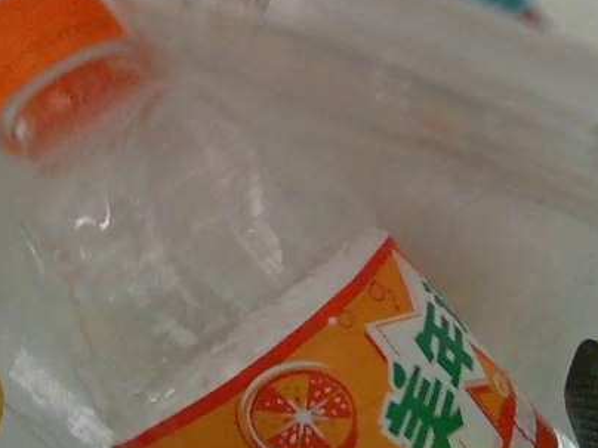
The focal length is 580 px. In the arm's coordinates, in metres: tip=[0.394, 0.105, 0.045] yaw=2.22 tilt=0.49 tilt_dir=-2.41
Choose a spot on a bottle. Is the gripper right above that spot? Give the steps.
Bottle: at (276, 365)
Where the gripper would land: (283, 376)
Gap right in the image: about 0.000 m
Gap up in the image: about 0.008 m
Image right, in the arm's axes = (cos(yaw), sin(yaw)) = (cos(2.22), sin(2.22)) = (-0.605, 0.797)
Image up, in the arm's axes = (-sin(yaw), cos(yaw)) = (-0.797, -0.605)
Move = gap right * image right + gap up * image up = 0.000 * (-0.605, 0.797) + 0.008 * (-0.797, -0.605) = (-0.006, -0.005) m
New position = tip + move = (0.394, 0.105) + (-0.006, -0.005) = (0.388, 0.100) m
Distance to move = sqrt((-0.006)^2 + (-0.005)^2) = 0.008 m
Lined up (within 0.02 m)? 0.008 < 0.02, so yes
